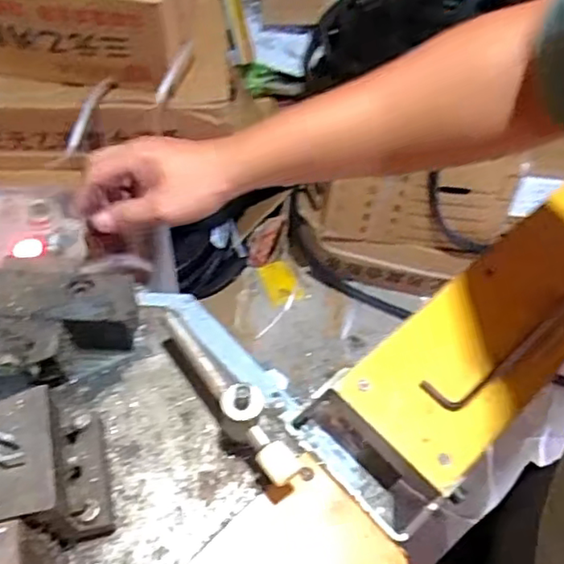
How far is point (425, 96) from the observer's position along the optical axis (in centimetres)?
47.1

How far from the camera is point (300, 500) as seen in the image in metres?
0.463

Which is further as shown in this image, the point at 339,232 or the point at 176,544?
the point at 339,232

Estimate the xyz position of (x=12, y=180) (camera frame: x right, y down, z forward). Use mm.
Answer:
(-649, -243, 1480)

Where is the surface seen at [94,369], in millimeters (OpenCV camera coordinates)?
(-158, 74, 510)

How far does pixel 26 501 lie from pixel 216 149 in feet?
0.990

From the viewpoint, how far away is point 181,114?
1340mm

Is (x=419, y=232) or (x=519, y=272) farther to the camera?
(x=419, y=232)

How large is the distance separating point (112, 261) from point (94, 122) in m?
0.801

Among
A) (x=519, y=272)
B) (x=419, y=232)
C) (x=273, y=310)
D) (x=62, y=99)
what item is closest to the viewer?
(x=519, y=272)

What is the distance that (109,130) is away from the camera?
1.312 meters

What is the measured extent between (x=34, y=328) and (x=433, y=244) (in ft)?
3.919

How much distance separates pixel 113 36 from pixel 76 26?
0.218 ft

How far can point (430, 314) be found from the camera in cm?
55.1

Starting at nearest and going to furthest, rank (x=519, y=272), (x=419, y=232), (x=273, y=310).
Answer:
(x=519, y=272), (x=419, y=232), (x=273, y=310)

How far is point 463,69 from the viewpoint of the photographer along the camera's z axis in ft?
1.496

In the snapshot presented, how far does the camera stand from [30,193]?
673mm

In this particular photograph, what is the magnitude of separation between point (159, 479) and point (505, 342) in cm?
31.6

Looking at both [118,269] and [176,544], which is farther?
[118,269]

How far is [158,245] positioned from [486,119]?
13.37 inches

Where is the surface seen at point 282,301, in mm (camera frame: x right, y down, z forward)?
(-1, 54, 1703)

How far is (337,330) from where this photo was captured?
5.426 feet

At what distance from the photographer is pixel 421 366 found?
526mm
